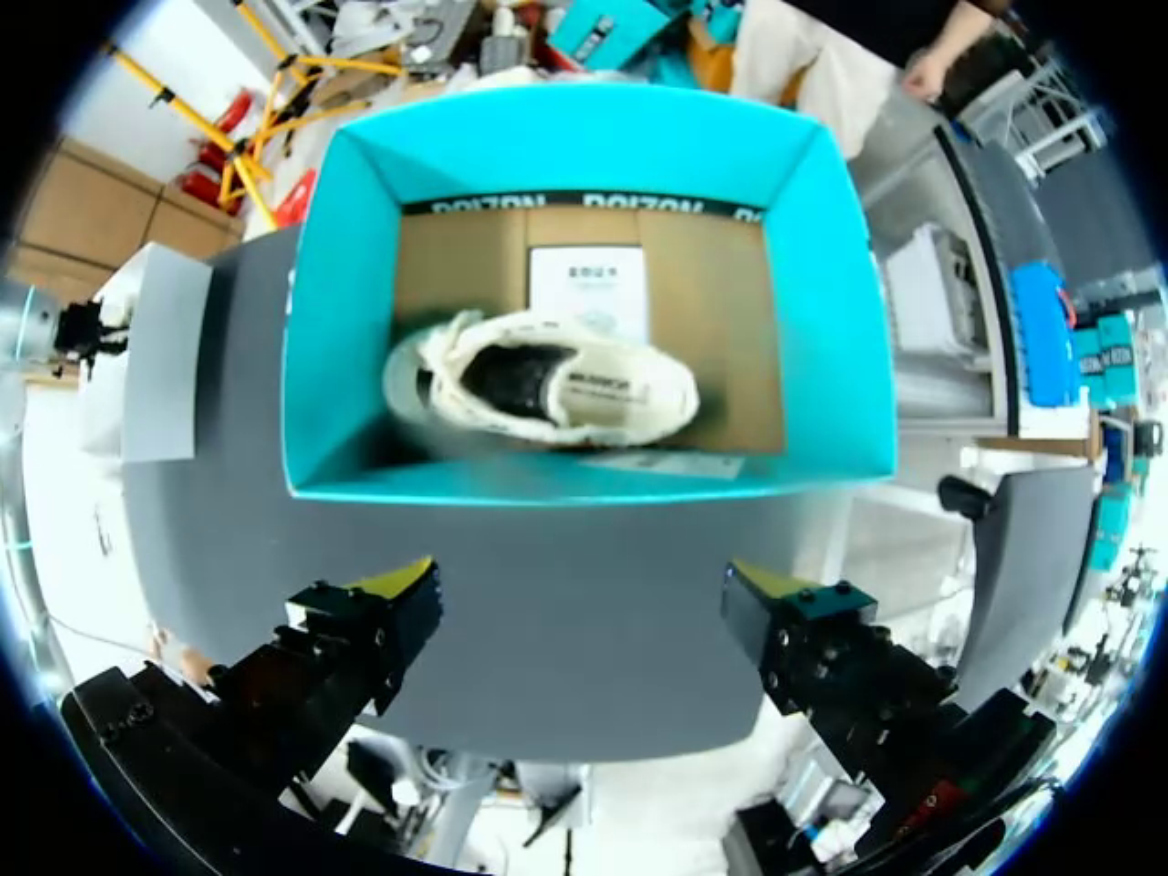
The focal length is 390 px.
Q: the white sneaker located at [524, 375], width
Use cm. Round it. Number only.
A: 8
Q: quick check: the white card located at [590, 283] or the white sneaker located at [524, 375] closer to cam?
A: white sneaker
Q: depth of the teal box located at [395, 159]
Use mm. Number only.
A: 247
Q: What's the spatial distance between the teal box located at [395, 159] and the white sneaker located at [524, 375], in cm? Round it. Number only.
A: 24
